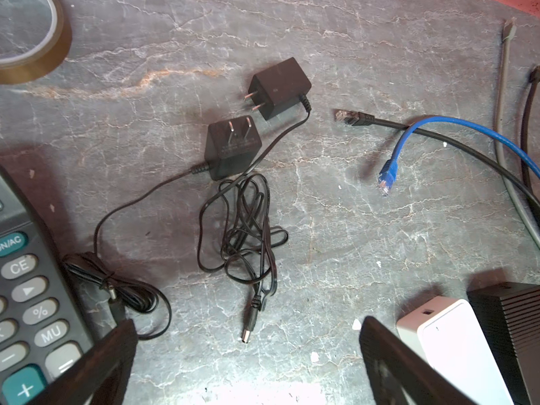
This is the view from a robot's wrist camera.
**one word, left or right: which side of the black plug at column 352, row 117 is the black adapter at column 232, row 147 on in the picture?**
Left.

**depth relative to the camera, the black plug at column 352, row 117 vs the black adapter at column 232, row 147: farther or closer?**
Farther.

